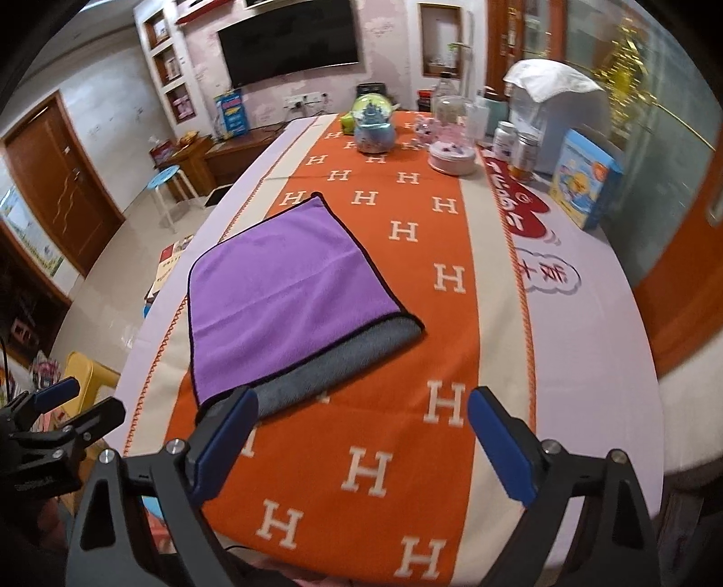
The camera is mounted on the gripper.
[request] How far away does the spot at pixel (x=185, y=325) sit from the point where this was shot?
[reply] 37.0 centimetres.
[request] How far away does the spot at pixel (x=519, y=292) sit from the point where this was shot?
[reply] 34.6 centimetres.
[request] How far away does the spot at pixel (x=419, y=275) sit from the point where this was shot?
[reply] 37.8 centimetres.
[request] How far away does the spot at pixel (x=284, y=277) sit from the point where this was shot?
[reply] 39.3 centimetres.
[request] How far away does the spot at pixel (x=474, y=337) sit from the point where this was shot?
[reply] 31.7 centimetres.
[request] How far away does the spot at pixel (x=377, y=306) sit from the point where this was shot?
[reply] 34.8 centimetres.
